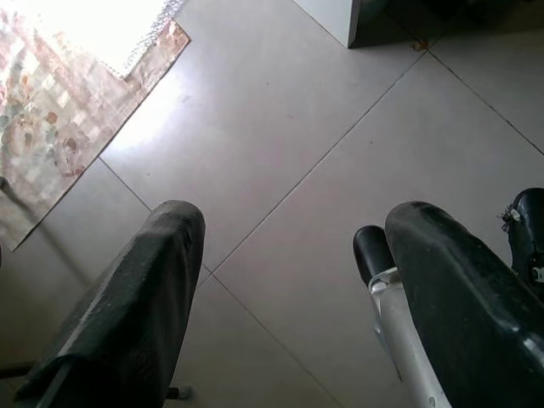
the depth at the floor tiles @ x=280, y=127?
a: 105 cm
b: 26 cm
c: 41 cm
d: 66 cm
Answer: d: 66 cm
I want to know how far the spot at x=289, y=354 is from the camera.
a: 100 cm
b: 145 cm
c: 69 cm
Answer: c: 69 cm
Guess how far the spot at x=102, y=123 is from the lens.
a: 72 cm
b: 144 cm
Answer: a: 72 cm
